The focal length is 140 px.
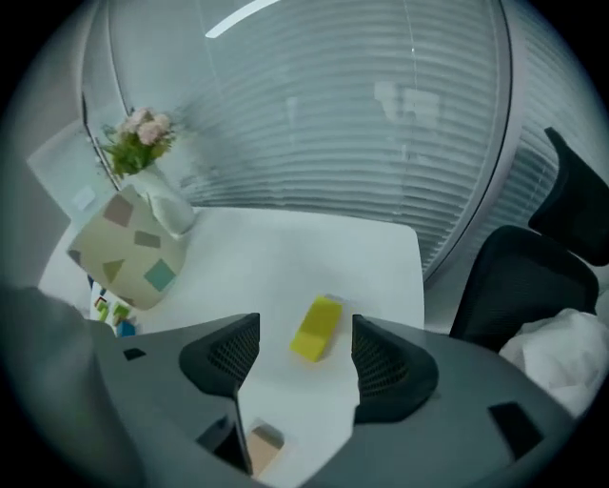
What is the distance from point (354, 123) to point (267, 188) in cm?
23.7

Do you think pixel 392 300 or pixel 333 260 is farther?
pixel 333 260

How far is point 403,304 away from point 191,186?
66.5cm

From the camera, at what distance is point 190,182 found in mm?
412

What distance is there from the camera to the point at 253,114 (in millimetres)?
211

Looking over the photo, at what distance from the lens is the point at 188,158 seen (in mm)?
338

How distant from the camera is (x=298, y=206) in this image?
345mm

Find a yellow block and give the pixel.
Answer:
[317, 328]

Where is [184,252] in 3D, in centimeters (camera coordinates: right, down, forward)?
(-28.8, 2.0, 28.5)

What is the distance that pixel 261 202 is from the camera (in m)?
0.385

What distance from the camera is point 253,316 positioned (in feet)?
0.259

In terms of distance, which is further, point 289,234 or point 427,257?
point 427,257

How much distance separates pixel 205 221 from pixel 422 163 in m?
0.501

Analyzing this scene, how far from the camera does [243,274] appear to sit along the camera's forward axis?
0.215 metres

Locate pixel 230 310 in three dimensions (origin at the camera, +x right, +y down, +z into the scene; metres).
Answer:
(-0.105, 0.094, 0.180)

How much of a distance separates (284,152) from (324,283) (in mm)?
249

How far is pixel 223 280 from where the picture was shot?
0.701ft

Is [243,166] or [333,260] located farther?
[243,166]
